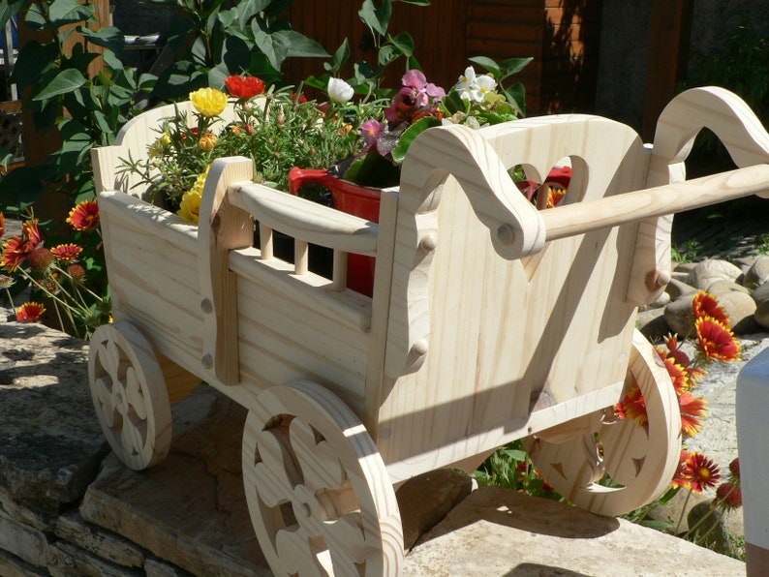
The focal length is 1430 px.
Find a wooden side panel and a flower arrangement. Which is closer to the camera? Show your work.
Wooden side panel: pixel (511, 302), depth ~ 147.4 cm
Flower arrangement: pixel (315, 131), depth ~ 176.4 cm
Comparison: 147.4 < 176.4
Answer: wooden side panel
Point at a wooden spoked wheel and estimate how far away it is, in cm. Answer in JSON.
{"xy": [319, 486], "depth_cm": 148.2}
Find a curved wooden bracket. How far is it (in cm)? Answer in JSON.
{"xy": [215, 267], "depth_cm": 156.3}
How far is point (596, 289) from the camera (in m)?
1.540
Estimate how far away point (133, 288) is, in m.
1.785
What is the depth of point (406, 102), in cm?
157.2
